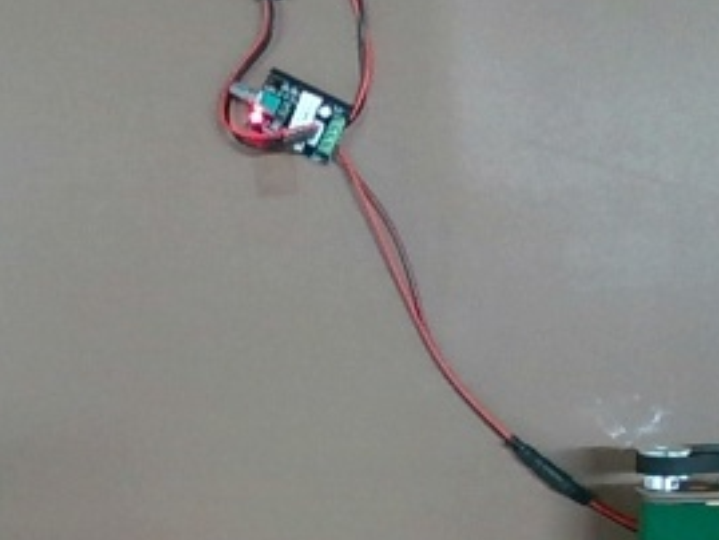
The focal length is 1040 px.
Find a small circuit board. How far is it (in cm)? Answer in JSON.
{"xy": [287, 105], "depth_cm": 56.0}
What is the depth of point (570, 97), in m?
0.571
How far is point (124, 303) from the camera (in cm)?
58.2
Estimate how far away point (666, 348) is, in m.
0.593
